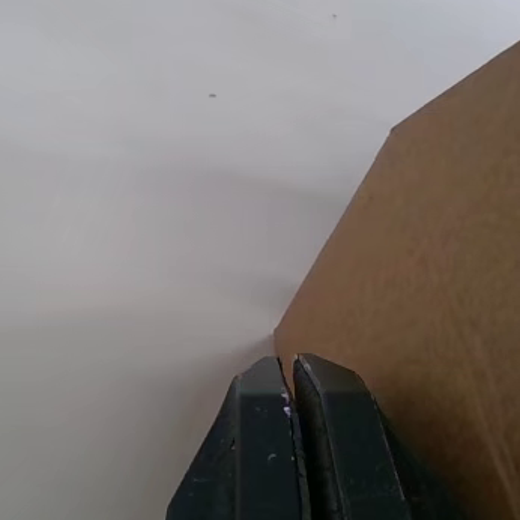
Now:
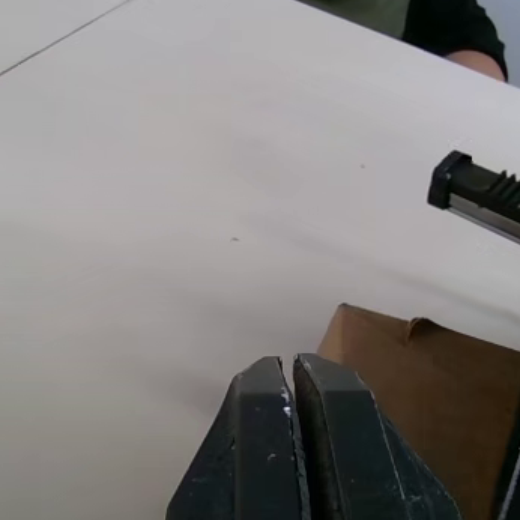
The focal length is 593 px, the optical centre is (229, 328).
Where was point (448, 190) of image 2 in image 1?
moved
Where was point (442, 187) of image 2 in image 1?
moved
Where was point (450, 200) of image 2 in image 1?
moved
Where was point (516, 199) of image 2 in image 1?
moved
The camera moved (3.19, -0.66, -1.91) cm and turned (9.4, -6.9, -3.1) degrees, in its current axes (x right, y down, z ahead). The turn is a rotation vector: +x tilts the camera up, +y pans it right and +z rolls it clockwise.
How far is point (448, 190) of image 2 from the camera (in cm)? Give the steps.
Same point in image 1: it moved, so can't triangulate
Estimated depth ~ 15.7 cm
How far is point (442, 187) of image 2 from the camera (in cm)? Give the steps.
Same point in image 1: it moved, so can't triangulate
Estimated depth ~ 15.7 cm
